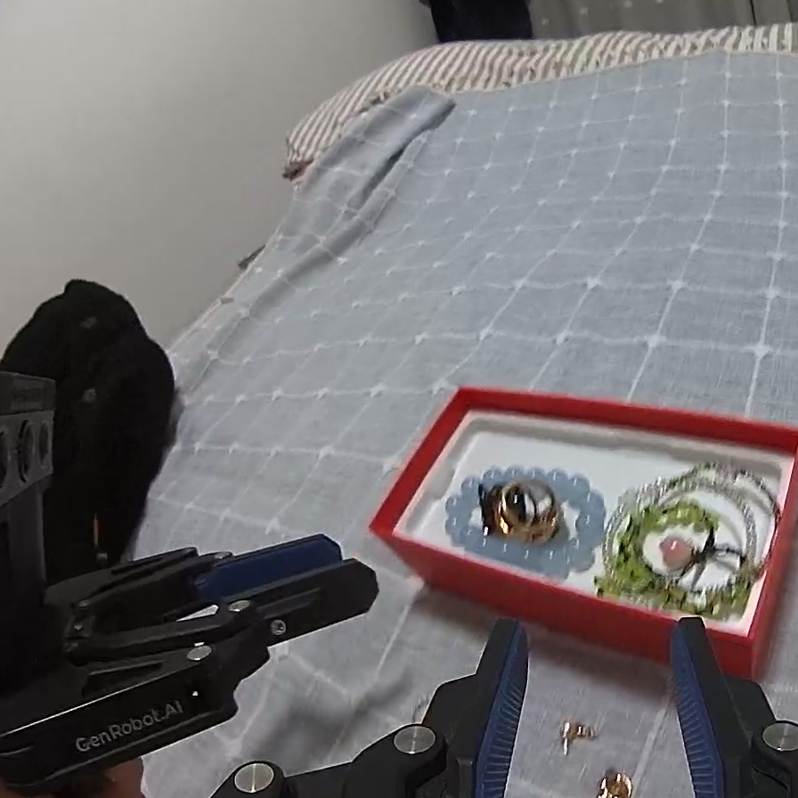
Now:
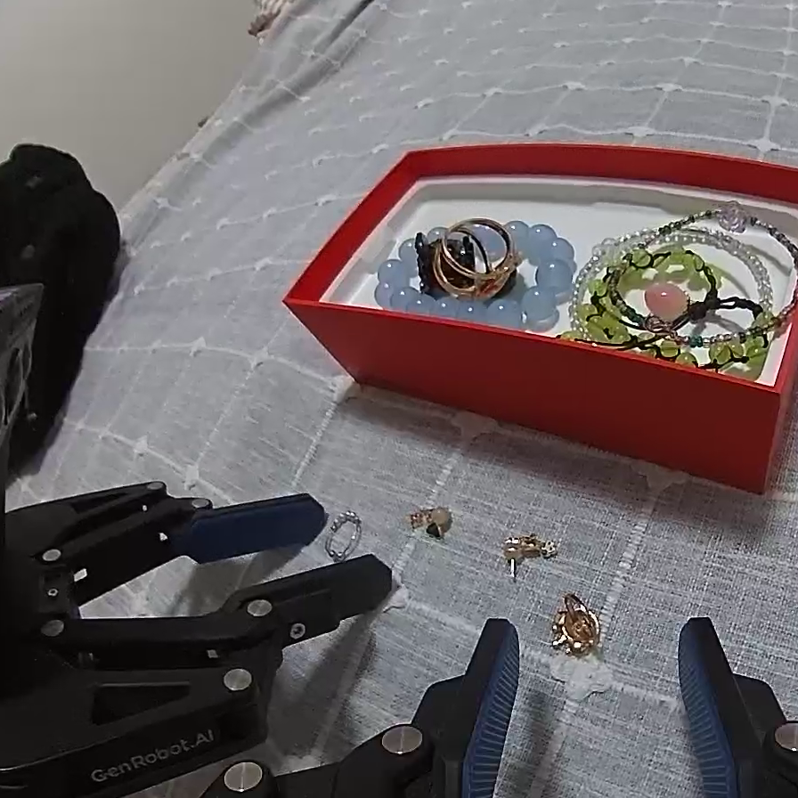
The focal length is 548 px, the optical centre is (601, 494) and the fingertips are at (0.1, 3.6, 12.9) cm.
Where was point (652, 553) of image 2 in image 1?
[669, 734]
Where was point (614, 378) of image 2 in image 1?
[638, 621]
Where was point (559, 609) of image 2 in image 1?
[602, 777]
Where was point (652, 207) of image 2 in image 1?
[664, 453]
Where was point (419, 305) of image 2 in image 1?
[485, 548]
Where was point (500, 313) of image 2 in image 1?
[550, 559]
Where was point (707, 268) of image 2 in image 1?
[707, 516]
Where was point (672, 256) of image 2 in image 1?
[680, 506]
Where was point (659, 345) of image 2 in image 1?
[670, 588]
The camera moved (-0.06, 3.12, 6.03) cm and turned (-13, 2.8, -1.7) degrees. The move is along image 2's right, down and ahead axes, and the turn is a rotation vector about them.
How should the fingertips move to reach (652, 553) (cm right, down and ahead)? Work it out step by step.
Same point in image 1: (669, 734)
Lens distortion: too large to triangulate
Estimated depth ≈ 16.4 cm
Right of the camera = (x − centre x) × depth / focal length = (652 − 601) × 16.4 / 548 = 1.5 cm
Down from the camera = (y − centre y) × depth / focal length = (553 − 494) × 16.4 / 548 = 1.8 cm
Offset = (right, down, depth) − fingertips = (1.5, 1.8, 16.4) − (0.1, 3.6, 12.9) = (1.4, -1.8, 3.5) cm
Between the fingers? no
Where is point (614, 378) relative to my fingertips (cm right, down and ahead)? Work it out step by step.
Same point in image 1: (638, 621)
Lens distortion: small
With the camera's turn undone = (638, 621) rotated by (13, -2.8, 1.7) degrees = (609, 495)
Parallax in y = 495 − 378 = 117 px
Pixels from centre = 495 − 494 = 1 px
Depth = (focal length × move down − pixels from centre × move ahead) / parallax = (548 × 3.12 − 1 × 6.03) / 117 = (1709.76 − 6.03) / 117 = 1703.73 / 117 = 14.6 cm
Right of the camera = (x − centre x) × depth / focal length = (614 − 601) × 14.6 / 548 = 0.3 cm
Down from the camera = (y − centre y) × depth / focal length = (378 − 494) × 14.6 / 548 = -3.1 cm
Offset = (right, down, depth) − fingertips = (0.3, -3.1, 14.6) − (0.1, 3.6, 12.9) = (0.2, -6.7, 1.7) cm
Between the fingers? no
